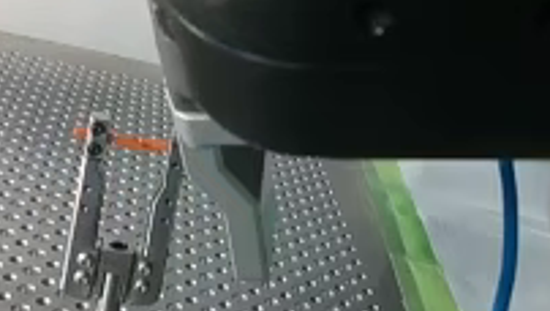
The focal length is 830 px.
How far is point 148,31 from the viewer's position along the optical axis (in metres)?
1.36

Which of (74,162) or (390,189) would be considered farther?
(390,189)

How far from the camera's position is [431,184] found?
2.562ft

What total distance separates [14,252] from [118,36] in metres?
0.89

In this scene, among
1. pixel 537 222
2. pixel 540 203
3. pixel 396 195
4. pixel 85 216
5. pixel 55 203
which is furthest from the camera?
pixel 540 203

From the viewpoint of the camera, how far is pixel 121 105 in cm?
77.4

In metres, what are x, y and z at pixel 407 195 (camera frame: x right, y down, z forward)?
(0.118, 0.035, 0.733)

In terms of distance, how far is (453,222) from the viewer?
70.6 centimetres

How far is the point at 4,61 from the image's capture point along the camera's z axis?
80.7cm

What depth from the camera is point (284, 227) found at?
61.6 centimetres

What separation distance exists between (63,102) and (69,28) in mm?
627

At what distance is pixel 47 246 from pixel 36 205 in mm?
52

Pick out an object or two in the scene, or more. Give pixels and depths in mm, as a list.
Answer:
- orange-tipped clip (85, 211): 275 mm

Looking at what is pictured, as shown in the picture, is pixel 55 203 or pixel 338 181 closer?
pixel 55 203

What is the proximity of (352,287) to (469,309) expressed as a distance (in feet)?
0.28

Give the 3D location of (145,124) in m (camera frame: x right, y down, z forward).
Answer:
(-0.112, -0.027, 0.744)

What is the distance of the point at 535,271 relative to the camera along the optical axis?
0.67 m

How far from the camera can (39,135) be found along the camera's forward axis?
0.67 metres
